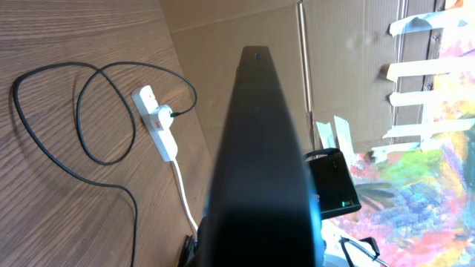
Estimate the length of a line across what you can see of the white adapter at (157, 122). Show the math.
Real size ≈ 6.3 cm
Edge pixels: (147, 128), (171, 116)
Size in the image = √((171 - 147)² + (128 - 116)²) = 27 px
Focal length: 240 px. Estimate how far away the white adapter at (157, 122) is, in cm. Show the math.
Distance = focal length × real size / size in the image = 240 × 6.3 / 27 = 56.0 cm
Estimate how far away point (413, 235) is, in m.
1.212
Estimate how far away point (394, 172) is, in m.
1.039
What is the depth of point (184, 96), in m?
0.864
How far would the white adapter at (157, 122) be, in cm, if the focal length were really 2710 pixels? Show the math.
Distance = focal length × real size / size in the image = 2710 × 6.3 / 27 = 632.3 cm
